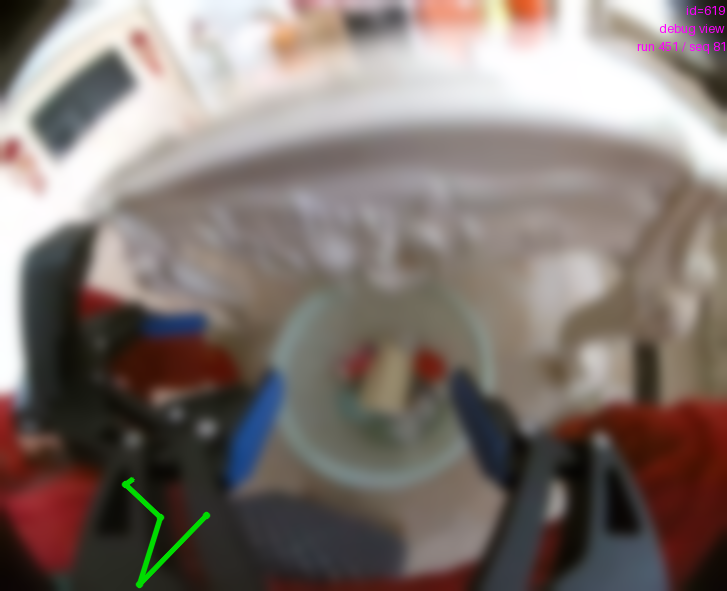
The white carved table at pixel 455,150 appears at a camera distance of 13.2 cm.
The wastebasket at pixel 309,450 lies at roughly 26.9 cm from the camera.
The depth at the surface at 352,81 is 9.4 cm.
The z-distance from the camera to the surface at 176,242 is 34.1 cm.
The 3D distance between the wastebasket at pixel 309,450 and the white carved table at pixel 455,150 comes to 30.3 cm.
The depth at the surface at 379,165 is 15.2 cm.
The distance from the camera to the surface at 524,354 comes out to 46.1 cm.
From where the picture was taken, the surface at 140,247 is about 32.0 cm away.
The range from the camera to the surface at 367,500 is 40.9 cm.
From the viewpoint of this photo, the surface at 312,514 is 28.2 cm away.
